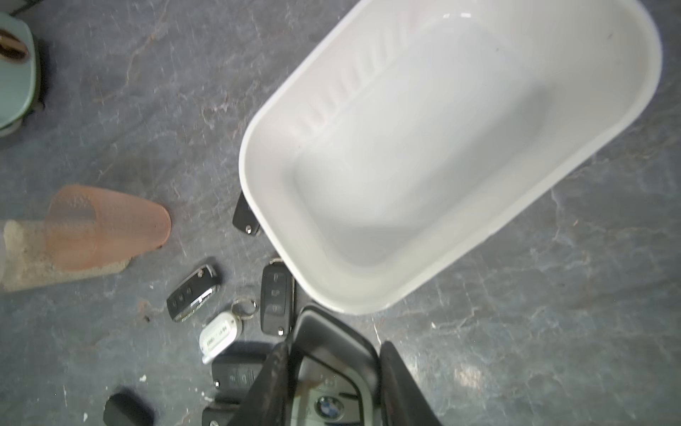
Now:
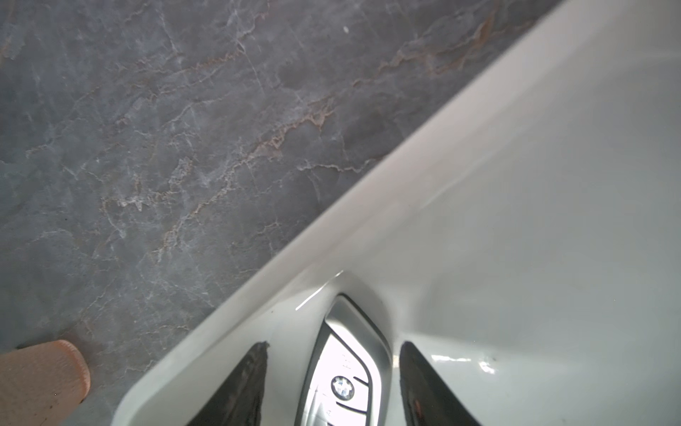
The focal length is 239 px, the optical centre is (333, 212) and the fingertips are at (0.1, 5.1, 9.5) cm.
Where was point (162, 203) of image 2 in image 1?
[239, 105]
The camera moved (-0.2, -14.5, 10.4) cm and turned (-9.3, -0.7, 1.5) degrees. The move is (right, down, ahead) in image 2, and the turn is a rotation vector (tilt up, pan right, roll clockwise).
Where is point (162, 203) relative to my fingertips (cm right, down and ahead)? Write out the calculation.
Same point in image 1: (239, 105)
Lens distortion: small, but non-square pixels can throw off triangulation
Depth by eye ~ 14.2 cm
Right of the camera = (x - centre x) * depth / focal length = (162 - 333) * 14.2 / 239 = -10.2 cm
Down from the camera = (y - centre y) * depth / focal length = (203 - 212) * 14.2 / 239 = -0.5 cm
From the fingertips = (right, down, depth) - fingertips = (-10.2, -0.5, 14.2) - (0.1, 5.1, 9.5) = (-10.3, -5.6, 4.7) cm
Would the fingertips close on that exact spot? no
